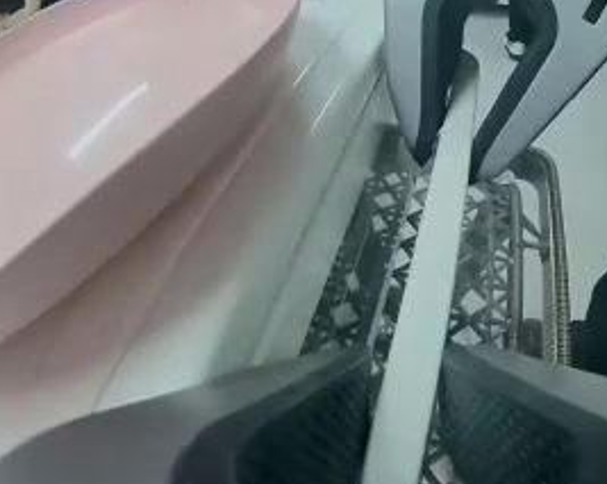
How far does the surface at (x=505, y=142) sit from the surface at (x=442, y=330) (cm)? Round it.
Around 9 cm, point to point.

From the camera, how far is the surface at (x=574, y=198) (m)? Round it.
Looks like 1.08 m.

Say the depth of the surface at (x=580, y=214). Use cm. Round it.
Somewhere near 104 cm.

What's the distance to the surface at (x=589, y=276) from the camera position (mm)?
911 mm or so.

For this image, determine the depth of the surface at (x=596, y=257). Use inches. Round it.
That's 37 in.

